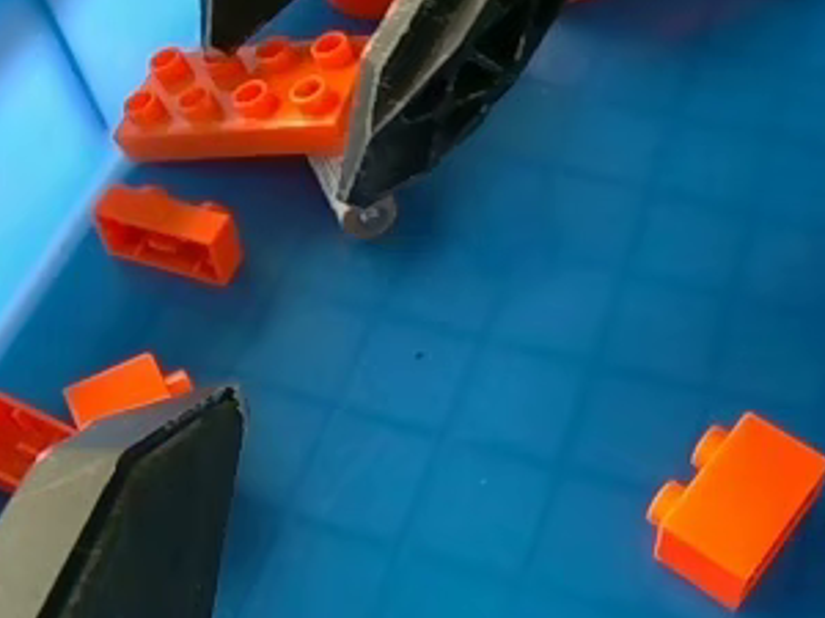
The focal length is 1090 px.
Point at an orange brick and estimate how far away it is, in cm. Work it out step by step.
Pixel: (724, 528)
Edges: (683, 574), (781, 431)
Apparent size = √((781 − 683)² + (574 − 431)²) = 173 px
Real size ≈ 3.1 cm
Depth = focal length × real size ÷ apparent size = 1090 × 3.1 ÷ 173 = 19.5 cm
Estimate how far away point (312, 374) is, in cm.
23.1
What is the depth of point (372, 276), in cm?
24.3
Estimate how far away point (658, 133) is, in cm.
26.5
